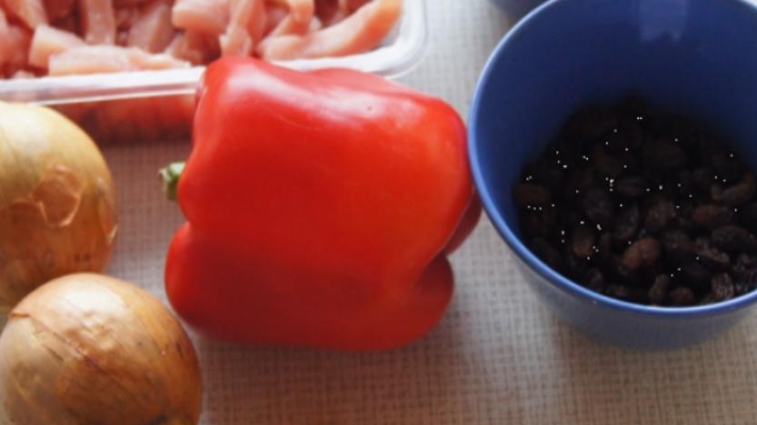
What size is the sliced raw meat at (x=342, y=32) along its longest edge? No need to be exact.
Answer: 0.05 metres
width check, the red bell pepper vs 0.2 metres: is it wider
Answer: no
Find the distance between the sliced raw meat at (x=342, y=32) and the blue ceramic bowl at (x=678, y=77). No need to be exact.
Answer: 0.12 metres
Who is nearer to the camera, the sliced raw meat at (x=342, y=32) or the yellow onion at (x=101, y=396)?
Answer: the yellow onion
